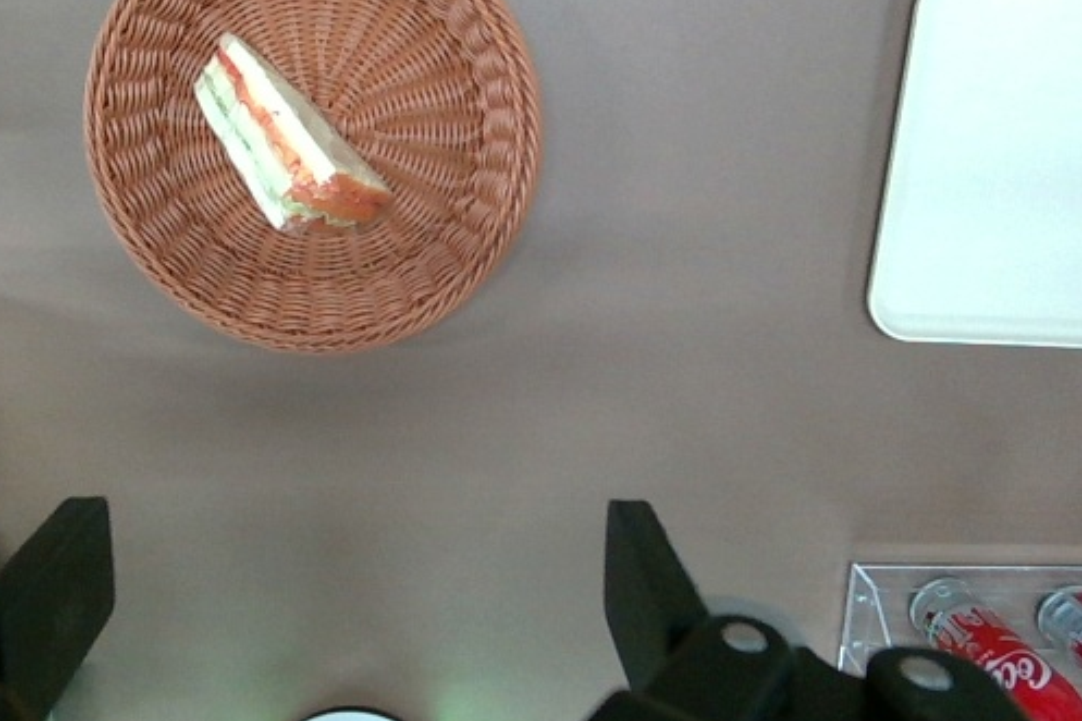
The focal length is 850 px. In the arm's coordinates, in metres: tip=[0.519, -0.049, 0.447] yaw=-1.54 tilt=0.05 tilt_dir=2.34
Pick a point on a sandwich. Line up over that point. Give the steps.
Sandwich: pixel (286, 138)
Going straight down, the gripper lands at: (427, 196)
Error right in the image ≈ -0.079 m
Error up in the image ≈ 0.047 m
Image right, in the arm's axes = (cos(yaw), sin(yaw)) = (cos(-1.54), sin(-1.54)) = (0.031, -1.000)
Image up, in the arm's axes = (-sin(yaw), cos(yaw)) = (1.000, 0.031)
Move = error right × image right + error up × image up = -0.079 × (0.031, -1.000) + 0.047 × (1.000, 0.031) = (0.045, 0.080) m
New position = tip + move = (0.519, -0.049) + (0.045, 0.080) = (0.564, 0.031) m
Distance to move = √(0.045² + 0.080²) = 0.092 m
Lined up already (within 0.02 m)? 0.092 ≥ 0.02, so no
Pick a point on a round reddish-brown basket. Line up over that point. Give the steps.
Round reddish-brown basket: pixel (436, 79)
Going straight down, the gripper lands at: (427, 196)
Error right in the image ≈ 0.007 m
Error up in the image ≈ 0.079 m
Image right, in the arm's axes = (cos(yaw), sin(yaw)) = (cos(-1.54), sin(-1.54)) = (0.031, -1.000)
Image up, in the arm's axes = (-sin(yaw), cos(yaw)) = (1.000, 0.031)
Move = error right × image right + error up × image up = 0.007 × (0.031, -1.000) + 0.079 × (1.000, 0.031) = (0.079, -0.005) m
New position = tip + move = (0.519, -0.049) + (0.079, -0.005) = (0.598, -0.054) m
Distance to move = √(0.079² + (-0.005)²) = 0.079 m
Lined up already (within 0.02 m)? 0.079 ≥ 0.02, so no
